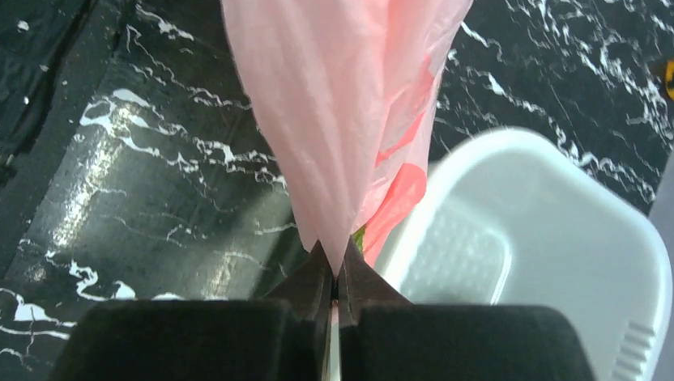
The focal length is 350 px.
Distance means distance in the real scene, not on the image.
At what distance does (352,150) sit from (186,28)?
23.4 centimetres

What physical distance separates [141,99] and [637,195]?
65.5 centimetres

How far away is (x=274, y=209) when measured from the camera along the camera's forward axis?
322mm

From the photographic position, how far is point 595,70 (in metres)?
0.465

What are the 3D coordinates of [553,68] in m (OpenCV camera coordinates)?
(0.272, -0.154, 0.437)

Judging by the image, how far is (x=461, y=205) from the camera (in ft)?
1.272

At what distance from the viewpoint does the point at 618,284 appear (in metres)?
0.320

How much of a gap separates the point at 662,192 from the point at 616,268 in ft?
1.061

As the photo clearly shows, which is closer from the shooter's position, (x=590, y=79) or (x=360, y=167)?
(x=360, y=167)

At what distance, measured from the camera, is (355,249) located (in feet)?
0.396

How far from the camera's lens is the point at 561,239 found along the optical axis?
0.351 metres

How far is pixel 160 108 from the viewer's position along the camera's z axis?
284 mm

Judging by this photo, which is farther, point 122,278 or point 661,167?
point 661,167

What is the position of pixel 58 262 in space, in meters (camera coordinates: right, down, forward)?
(-0.212, 0.055, 0.266)

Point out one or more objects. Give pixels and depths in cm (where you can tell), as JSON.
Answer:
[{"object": "film", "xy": [336, 103]}, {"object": "white basket", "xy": [563, 241], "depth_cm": 35.2}]

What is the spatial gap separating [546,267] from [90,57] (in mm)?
475

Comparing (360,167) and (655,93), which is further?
(655,93)

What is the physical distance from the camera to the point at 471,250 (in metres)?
0.406
